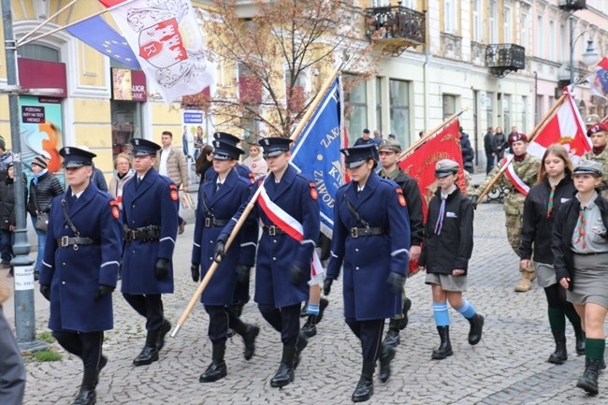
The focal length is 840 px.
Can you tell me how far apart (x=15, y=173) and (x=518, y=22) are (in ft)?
119

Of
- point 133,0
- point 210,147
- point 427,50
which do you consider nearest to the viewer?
point 133,0

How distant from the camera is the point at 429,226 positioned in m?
7.14

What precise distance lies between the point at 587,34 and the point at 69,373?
5063 centimetres

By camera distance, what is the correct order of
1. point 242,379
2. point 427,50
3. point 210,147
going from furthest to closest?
point 427,50
point 210,147
point 242,379

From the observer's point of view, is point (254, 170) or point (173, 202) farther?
point (254, 170)

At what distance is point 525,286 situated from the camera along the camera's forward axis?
389 inches

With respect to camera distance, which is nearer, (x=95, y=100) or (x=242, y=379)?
(x=242, y=379)

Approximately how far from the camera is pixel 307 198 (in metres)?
6.42

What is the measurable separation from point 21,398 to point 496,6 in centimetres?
3696

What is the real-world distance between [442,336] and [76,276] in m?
3.01

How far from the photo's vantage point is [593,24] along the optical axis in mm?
52906

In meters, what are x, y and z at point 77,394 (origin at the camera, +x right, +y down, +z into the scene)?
(-1.68, 1.42, 6.23)

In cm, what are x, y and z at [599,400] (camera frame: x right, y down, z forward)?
(200, 135, 570)

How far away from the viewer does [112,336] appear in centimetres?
806

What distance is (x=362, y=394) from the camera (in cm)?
581

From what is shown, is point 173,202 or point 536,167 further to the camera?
point 536,167

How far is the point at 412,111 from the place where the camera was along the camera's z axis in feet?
97.3

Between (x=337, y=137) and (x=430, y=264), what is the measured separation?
1.58 m

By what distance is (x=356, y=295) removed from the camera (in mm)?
6012

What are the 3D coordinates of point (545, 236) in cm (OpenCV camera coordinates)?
(196, 27, 680)

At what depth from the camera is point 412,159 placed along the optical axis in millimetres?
8664

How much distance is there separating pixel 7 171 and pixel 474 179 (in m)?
21.5
